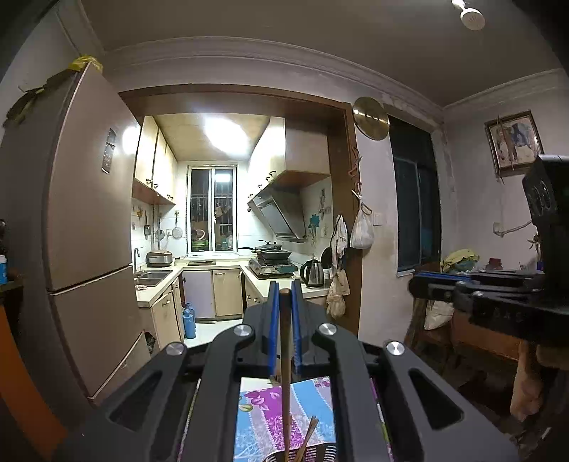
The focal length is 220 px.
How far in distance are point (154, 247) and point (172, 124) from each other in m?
1.79

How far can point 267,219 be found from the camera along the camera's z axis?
2.70 m

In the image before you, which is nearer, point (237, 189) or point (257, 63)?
point (257, 63)

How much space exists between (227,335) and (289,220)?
208.2 centimetres

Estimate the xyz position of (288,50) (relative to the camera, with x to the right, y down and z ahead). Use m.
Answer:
(0.018, -1.308, 1.129)

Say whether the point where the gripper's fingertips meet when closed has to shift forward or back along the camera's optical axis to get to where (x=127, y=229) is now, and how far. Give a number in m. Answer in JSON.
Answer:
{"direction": "forward", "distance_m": 0.675}

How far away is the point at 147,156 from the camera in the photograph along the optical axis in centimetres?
154.9

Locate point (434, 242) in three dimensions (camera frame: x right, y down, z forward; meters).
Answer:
(1.477, 0.074, 1.798)

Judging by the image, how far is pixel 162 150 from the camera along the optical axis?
2.00m

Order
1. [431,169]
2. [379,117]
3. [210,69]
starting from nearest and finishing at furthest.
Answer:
[210,69] → [379,117] → [431,169]

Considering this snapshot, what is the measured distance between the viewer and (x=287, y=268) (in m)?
2.05

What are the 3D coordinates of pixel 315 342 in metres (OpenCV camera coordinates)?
(0.012, 0.043, 0.080)

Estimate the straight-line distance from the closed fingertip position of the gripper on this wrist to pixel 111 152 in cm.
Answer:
89.6

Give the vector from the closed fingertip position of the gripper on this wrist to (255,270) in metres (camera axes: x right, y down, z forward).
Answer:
(-0.306, 0.318, 2.031)

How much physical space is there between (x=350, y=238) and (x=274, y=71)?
49.11 inches

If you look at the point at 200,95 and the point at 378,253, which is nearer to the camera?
the point at 200,95

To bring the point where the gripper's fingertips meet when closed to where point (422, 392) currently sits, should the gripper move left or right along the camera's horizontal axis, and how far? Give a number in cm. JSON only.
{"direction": "right", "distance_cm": 4.8}

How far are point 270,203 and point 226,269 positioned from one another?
1.11m

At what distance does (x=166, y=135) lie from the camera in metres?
2.04

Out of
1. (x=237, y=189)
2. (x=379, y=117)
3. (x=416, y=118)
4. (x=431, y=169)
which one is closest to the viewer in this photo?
(x=379, y=117)

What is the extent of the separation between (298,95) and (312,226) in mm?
1160

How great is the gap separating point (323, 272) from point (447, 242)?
4.573 ft

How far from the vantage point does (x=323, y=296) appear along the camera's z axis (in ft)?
5.14

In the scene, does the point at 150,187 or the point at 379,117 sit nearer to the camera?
the point at 379,117

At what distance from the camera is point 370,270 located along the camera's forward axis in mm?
1377

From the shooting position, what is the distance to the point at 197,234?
321.3 cm

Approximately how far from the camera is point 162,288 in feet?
5.10
